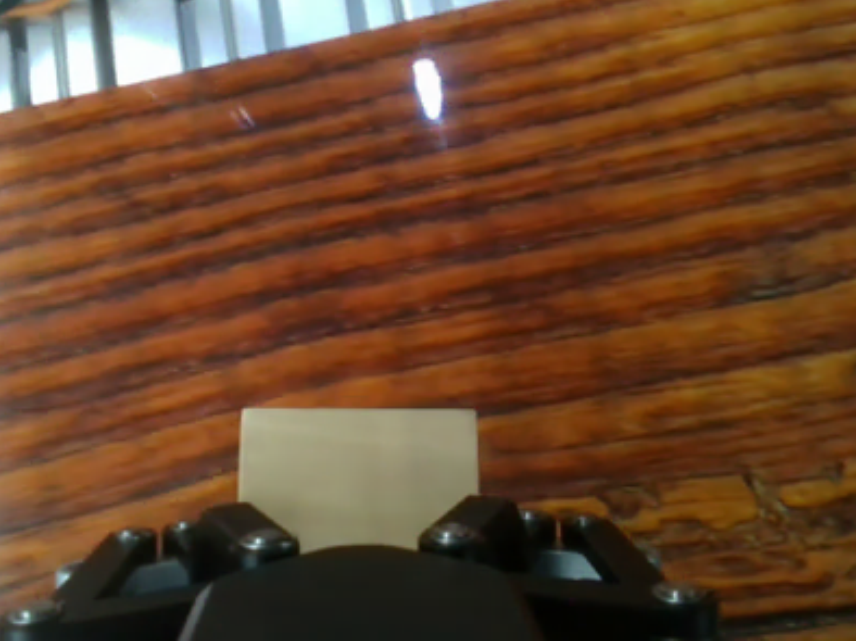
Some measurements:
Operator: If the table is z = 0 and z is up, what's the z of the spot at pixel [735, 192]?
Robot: 0 millimetres
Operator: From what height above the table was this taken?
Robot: 423 millimetres
